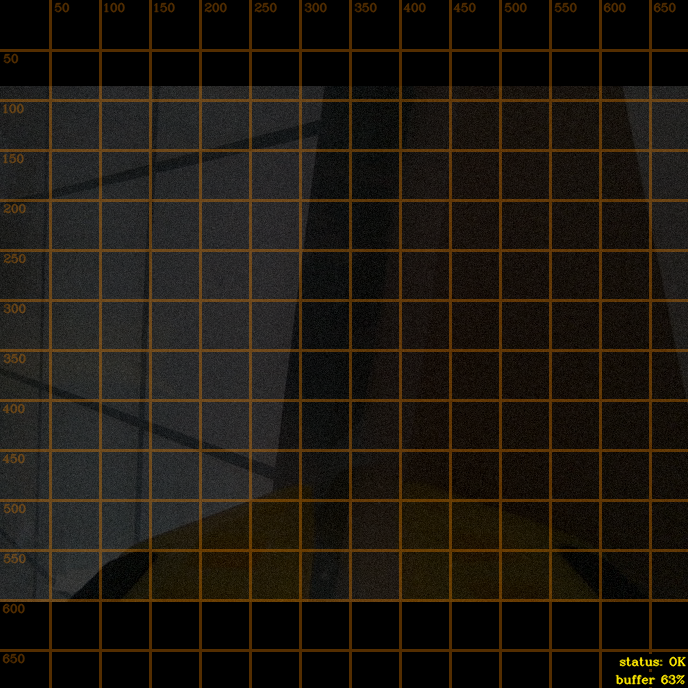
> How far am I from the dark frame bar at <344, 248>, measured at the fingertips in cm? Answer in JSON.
{"estimate_cm": 6.2}
